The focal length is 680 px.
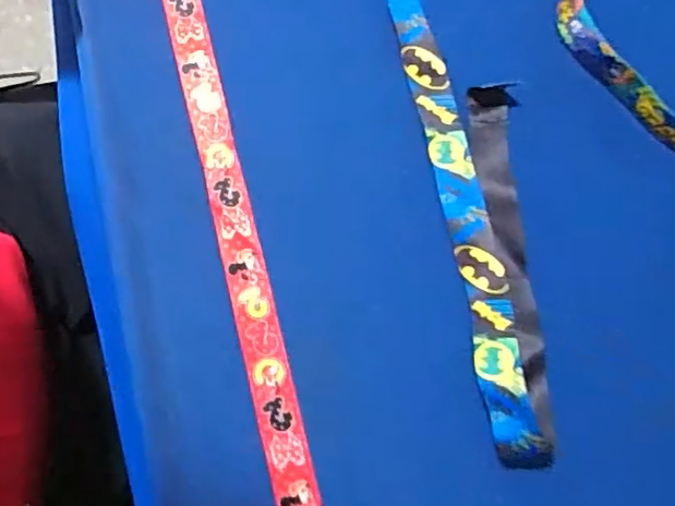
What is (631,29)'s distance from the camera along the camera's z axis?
40.8cm

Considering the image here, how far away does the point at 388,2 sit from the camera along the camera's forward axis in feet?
1.178

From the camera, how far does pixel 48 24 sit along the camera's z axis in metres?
1.067

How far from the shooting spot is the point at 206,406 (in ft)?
1.130

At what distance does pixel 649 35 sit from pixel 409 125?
0.510 ft

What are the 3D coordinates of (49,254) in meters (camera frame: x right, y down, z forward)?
(-0.181, 0.001, 0.410)

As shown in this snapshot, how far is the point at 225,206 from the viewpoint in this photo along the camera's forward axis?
0.341 metres

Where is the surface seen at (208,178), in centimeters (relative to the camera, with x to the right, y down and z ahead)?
(-6.6, -3.9, 34.1)

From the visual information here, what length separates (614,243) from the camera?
0.417m

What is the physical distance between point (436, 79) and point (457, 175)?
0.171 feet

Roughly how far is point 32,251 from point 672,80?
390mm

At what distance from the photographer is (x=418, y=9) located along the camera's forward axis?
36.7 centimetres

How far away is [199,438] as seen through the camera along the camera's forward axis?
1.131 feet

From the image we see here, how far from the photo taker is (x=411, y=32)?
363mm

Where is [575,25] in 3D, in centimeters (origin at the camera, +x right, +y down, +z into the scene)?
(12.0, -11.9, 36.6)

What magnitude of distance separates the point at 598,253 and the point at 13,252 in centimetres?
34.3
